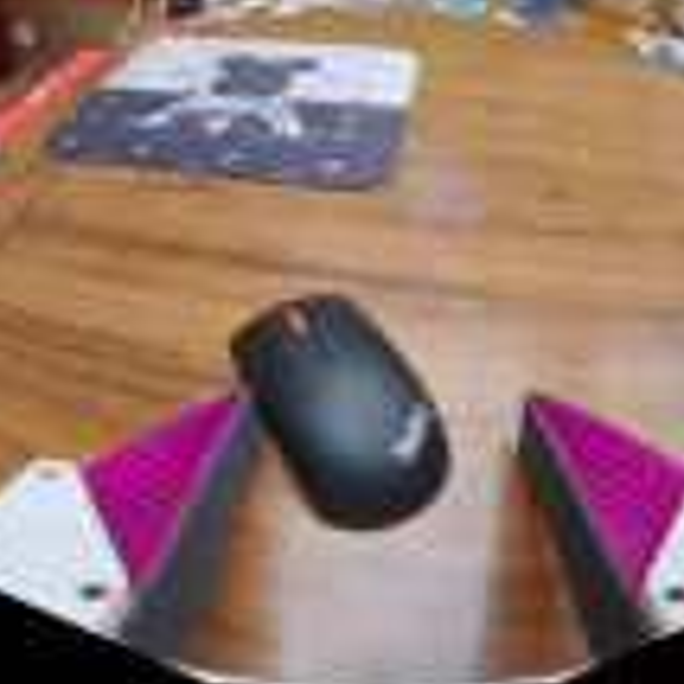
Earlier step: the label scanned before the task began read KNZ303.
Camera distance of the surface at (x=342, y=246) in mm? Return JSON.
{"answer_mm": 277}
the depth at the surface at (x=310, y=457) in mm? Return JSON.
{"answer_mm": 185}
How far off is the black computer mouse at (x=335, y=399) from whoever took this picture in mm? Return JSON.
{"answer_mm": 189}
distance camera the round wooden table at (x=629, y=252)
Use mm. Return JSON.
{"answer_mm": 265}
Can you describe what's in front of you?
I'm looking at a brown wood-grain tabletop with a dark computer mouse near my gripper's two fingers. Farther back is a two-tone pad with a cartoon animal on it, and some blurry small items sit along the far edge.
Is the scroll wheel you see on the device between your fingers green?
No, the scroll wheel is red.
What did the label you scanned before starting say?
It said KNZ303.
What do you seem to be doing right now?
I seem to be getting ready to grasp the computer mouse, perhaps to move it to the pad.
